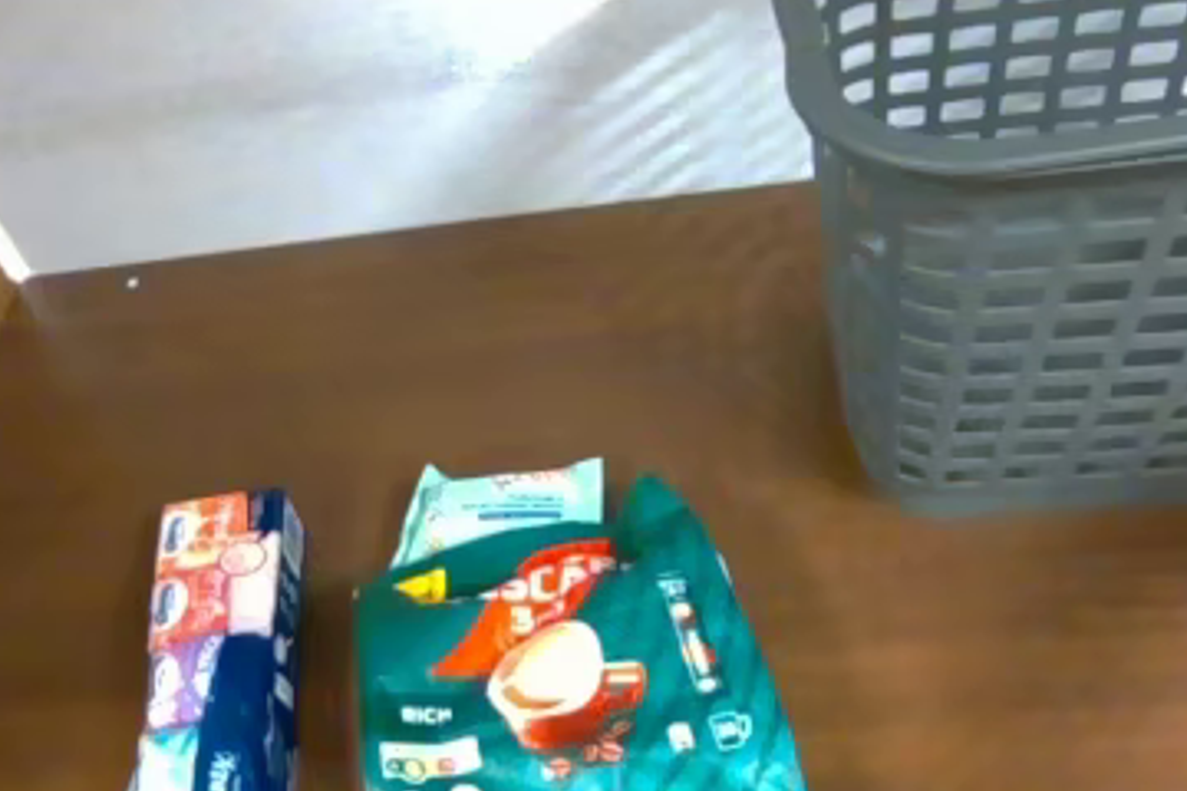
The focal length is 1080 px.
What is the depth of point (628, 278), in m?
0.797
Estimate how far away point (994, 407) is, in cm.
52.6
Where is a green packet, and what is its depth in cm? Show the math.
Position in the image: (572, 726)
Edge pixels: (366, 781), (763, 668)
Size in pixels = sqrt((763 - 366)^2 + (781 - 668)^2) = 413 px
Real size ≈ 19.2 cm
Depth = focal length * real size / size in pixels = 1080 * 19.2 / 413 = 50.2 cm
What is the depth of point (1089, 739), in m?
0.539
